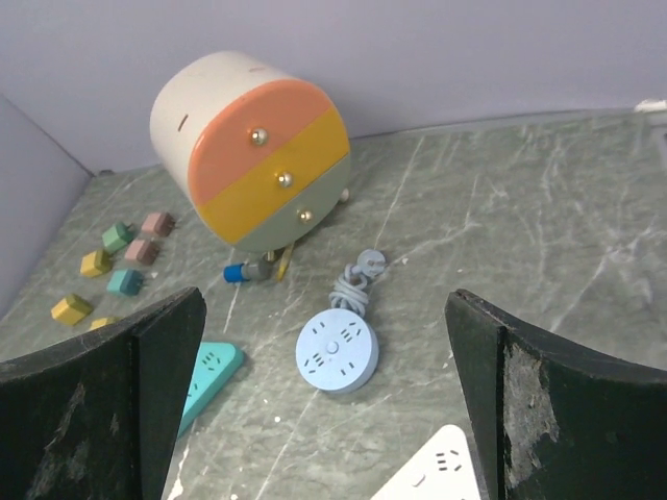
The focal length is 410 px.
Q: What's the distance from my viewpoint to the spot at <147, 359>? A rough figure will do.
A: About 107 mm.
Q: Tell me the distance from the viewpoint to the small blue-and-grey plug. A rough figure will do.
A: About 622 mm.
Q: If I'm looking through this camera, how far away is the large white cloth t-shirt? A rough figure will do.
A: Not in this picture.
